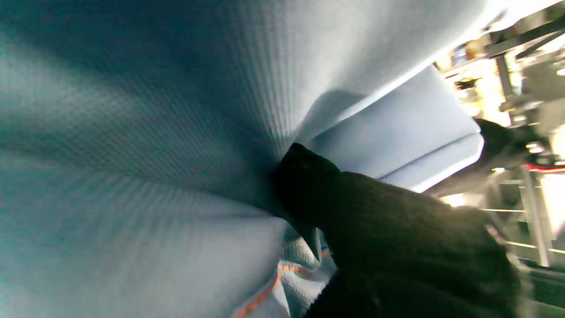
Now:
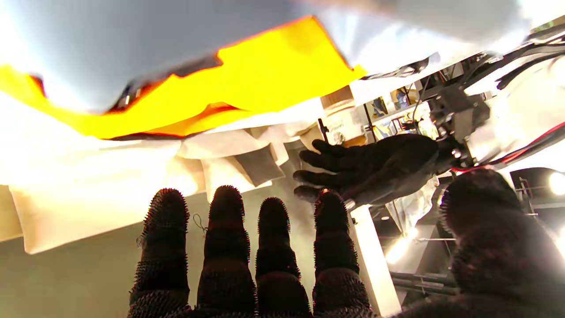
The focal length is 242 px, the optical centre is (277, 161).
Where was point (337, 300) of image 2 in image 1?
on the gripper
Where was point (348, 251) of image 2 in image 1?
on the gripper
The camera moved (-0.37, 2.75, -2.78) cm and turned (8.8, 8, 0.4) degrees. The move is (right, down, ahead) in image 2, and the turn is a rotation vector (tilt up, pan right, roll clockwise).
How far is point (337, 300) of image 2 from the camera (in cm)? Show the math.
Match in image 1: it moves with the camera, so can't triangulate
Estimated depth ≈ 8.8 cm
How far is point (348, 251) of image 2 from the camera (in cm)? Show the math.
Match in image 1: it moves with the camera, so can't triangulate
Estimated depth ≈ 10.7 cm
